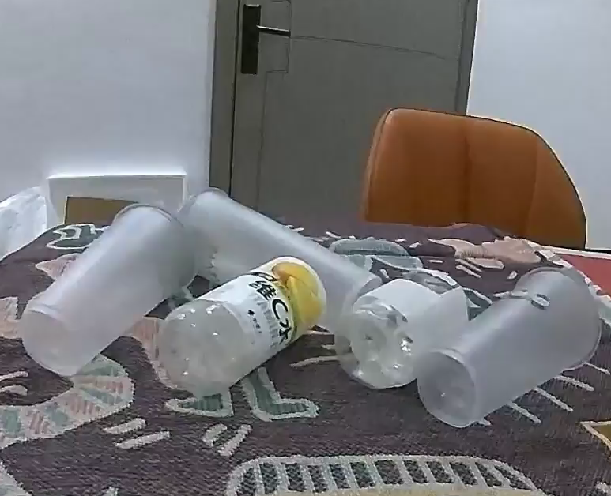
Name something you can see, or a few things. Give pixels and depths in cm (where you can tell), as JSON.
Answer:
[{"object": "clear bottle", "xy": [394, 332]}, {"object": "frosted cup", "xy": [512, 347], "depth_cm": 36.9}, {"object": "patterned cloth", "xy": [326, 466], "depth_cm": 30.3}, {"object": "yellow-labelled bottle", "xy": [247, 328], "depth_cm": 35.3}, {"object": "long frosted tumbler", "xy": [271, 245], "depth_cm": 46.1}]

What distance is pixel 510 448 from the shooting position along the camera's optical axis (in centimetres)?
33.5

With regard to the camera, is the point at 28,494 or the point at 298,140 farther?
the point at 298,140

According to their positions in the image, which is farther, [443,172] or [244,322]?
[443,172]

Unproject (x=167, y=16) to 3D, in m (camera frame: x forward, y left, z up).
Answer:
(1.660, 0.393, 0.717)

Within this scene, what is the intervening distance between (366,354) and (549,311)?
13.4cm

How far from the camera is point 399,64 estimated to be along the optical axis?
186.1cm

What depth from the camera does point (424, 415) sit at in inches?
14.26

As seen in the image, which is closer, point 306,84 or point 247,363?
point 247,363

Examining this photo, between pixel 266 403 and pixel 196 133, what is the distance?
1.540 m

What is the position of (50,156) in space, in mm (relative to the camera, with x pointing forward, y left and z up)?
(1706, 782, 311)

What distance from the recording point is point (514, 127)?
3.555 ft

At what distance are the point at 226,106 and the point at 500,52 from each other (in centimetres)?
87.7

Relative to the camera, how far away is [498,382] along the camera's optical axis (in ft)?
1.183

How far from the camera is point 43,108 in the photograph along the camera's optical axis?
1.655 metres

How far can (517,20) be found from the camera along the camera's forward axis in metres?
1.612

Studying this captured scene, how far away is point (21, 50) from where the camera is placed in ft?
5.179

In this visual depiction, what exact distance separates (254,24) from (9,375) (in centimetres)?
158.4
